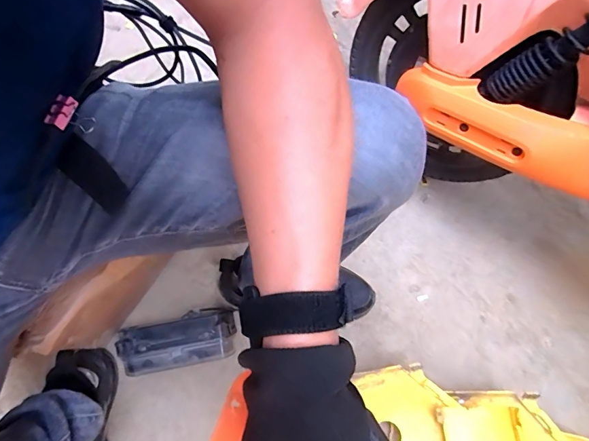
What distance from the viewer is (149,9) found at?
1.452 ft

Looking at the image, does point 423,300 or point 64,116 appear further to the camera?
point 423,300

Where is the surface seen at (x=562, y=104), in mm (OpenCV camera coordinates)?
(350, -152, 524)

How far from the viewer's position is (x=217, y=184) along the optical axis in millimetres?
314

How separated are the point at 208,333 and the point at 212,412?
12.7 centimetres

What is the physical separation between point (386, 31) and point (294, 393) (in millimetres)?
705

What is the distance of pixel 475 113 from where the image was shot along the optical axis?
56.5 cm

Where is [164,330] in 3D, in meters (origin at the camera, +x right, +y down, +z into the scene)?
(-0.208, 0.177, 0.621)

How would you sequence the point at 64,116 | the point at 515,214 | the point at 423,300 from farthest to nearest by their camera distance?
the point at 515,214 → the point at 423,300 → the point at 64,116

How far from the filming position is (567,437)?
603mm

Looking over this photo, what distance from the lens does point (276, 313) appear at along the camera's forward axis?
0.203 m

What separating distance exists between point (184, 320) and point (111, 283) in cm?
14.5

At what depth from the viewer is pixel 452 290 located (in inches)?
29.30

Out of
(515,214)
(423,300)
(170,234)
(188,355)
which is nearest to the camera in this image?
(170,234)

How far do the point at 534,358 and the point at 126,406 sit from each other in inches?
27.39

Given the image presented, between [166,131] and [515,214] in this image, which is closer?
[166,131]

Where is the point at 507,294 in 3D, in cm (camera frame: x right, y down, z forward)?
(40.0, 13.9, 74.9)

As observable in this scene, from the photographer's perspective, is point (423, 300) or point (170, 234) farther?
point (423, 300)

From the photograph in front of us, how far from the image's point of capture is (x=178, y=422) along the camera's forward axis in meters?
0.618

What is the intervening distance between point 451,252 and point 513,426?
1.042 feet

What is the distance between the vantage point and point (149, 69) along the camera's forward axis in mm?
557

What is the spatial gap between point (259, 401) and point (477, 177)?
26.44 inches

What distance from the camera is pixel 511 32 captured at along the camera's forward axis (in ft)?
1.679
